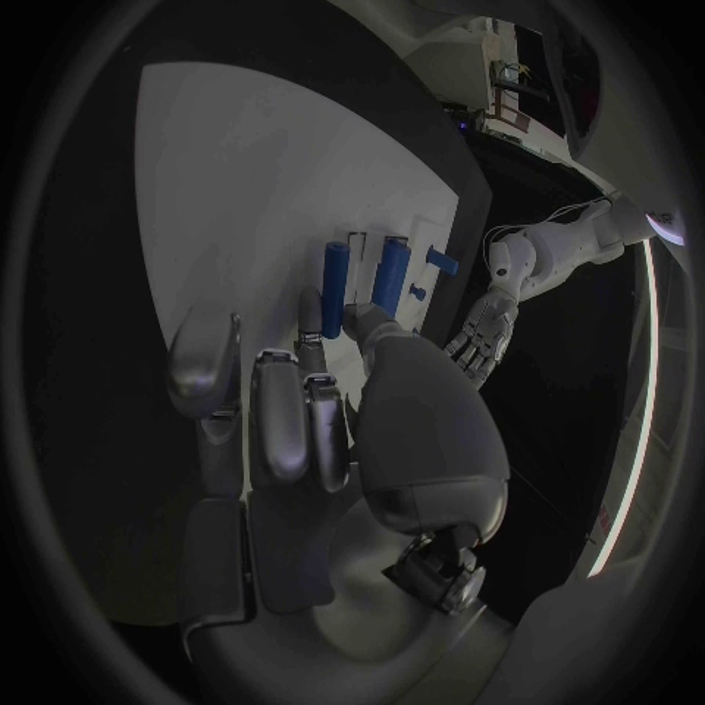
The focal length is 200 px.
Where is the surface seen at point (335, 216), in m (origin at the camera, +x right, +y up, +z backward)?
(-0.008, 0.075, -0.124)

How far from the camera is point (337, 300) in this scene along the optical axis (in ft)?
0.41

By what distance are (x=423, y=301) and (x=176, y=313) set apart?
32.5 cm

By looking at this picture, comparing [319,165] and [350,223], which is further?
[350,223]

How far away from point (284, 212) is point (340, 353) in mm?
123

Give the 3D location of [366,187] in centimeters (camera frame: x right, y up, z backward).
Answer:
(1.5, 10.0, -13.0)

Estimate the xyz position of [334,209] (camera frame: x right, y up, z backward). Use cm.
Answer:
(-0.9, 7.8, -12.1)

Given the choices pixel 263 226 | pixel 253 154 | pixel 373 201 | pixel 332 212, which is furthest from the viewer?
pixel 373 201

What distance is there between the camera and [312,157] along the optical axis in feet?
0.30

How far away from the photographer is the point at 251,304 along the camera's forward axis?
0.11m

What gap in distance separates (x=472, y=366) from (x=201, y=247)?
15.33 inches

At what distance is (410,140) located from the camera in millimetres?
137

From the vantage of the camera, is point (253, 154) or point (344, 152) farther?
point (344, 152)

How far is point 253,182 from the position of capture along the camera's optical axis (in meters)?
0.08

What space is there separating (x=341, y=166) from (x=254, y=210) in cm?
6.3

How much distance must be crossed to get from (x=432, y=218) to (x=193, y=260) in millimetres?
260

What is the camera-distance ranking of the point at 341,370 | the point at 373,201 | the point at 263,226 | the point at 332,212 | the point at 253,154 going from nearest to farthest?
the point at 253,154 < the point at 263,226 < the point at 332,212 < the point at 373,201 < the point at 341,370

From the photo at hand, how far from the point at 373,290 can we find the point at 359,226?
0.04 m

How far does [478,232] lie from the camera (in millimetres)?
460

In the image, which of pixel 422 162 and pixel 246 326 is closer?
pixel 246 326

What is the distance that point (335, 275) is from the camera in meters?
0.12

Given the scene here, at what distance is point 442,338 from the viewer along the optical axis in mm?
615

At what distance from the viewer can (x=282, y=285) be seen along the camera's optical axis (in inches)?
4.67
